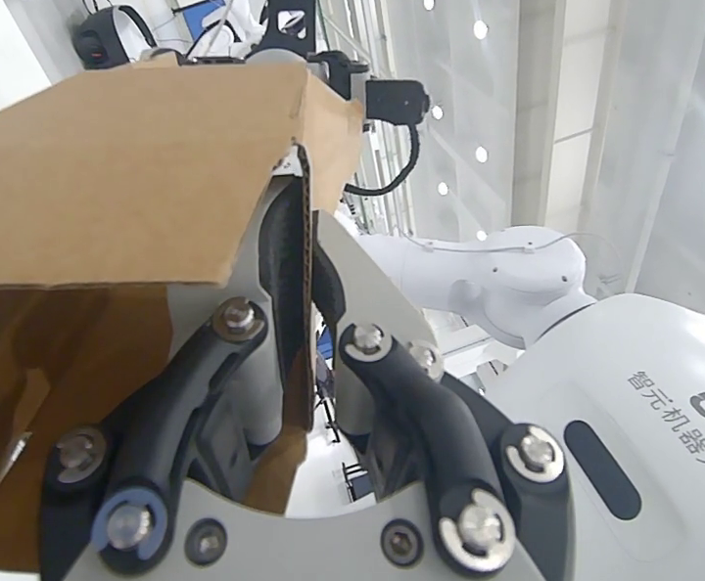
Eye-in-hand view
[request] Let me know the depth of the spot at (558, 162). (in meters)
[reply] Estimated at 5.40 meters.
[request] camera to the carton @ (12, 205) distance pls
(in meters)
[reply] Close to 0.08 meters.
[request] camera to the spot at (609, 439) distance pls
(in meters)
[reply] Roughly 0.35 meters.
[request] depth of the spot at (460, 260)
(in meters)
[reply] I'd estimate 0.56 meters.
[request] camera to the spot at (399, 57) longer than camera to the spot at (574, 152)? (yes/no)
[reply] yes
